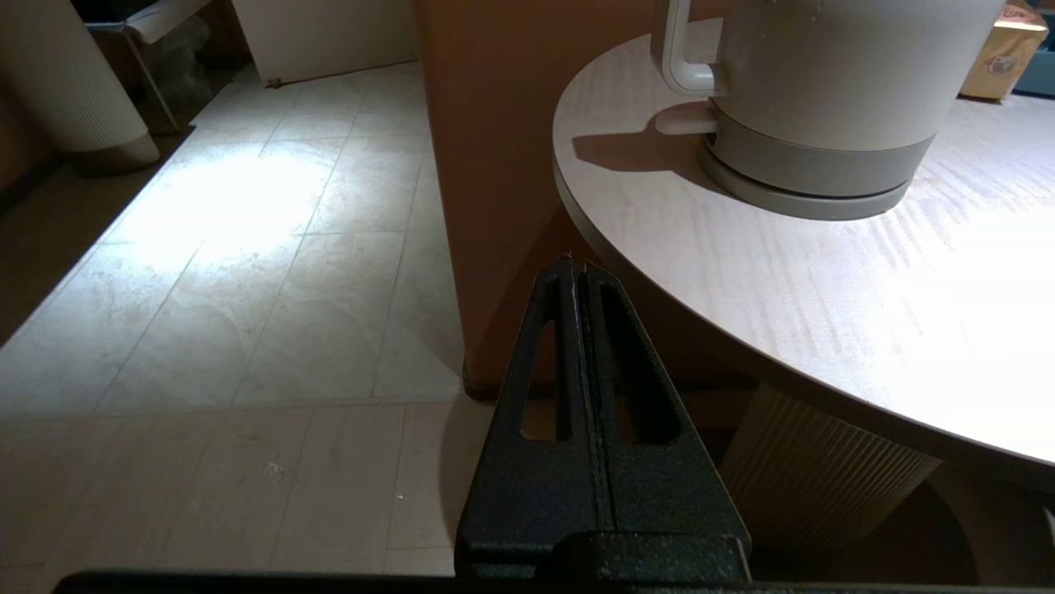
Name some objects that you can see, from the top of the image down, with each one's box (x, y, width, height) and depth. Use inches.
white cylindrical column: [0, 0, 159, 177]; 57.6 in
yellow cardboard box: [960, 0, 88, 100]; 16.5 in
beige electric kettle: [651, 0, 353, 219]; 11.6 in
white cylindrical column: [720, 384, 220, 167]; 26.7 in

